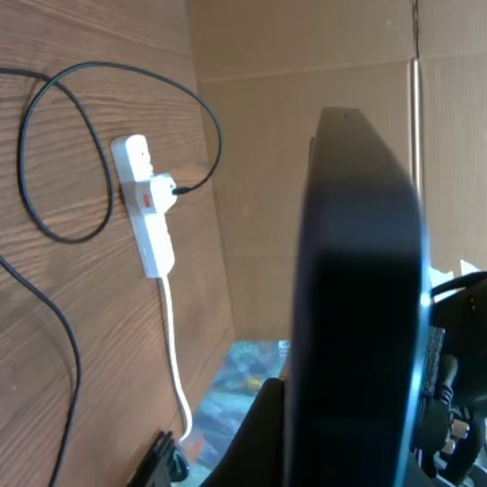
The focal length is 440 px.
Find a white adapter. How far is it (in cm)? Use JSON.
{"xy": [148, 188], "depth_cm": 58.5}
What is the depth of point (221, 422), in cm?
115.6
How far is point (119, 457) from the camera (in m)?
0.561
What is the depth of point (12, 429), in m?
0.397
